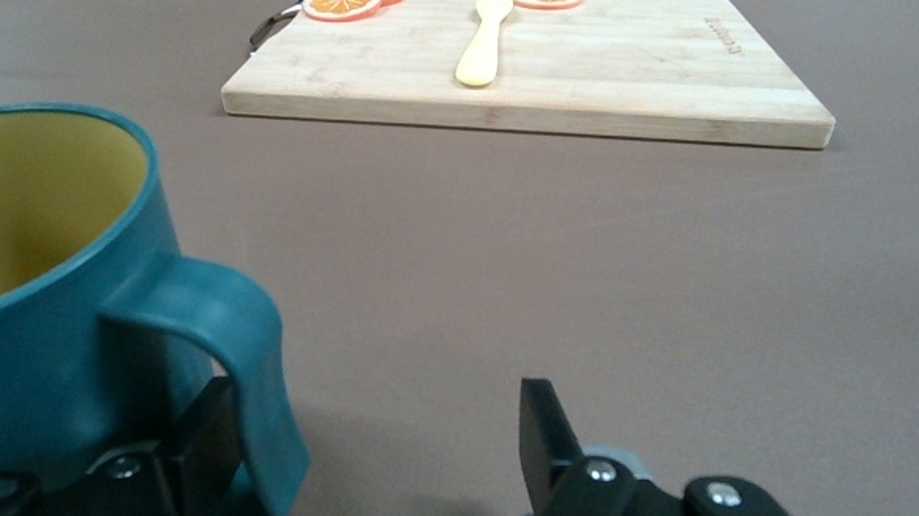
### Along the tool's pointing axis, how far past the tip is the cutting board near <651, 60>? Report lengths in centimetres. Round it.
22 centimetres.

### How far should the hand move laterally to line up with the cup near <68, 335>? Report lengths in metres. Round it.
Left 0.05 metres.

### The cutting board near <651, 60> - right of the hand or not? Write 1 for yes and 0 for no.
1

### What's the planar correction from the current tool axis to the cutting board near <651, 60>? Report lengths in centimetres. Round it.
Right 15 centimetres, up 12 centimetres.

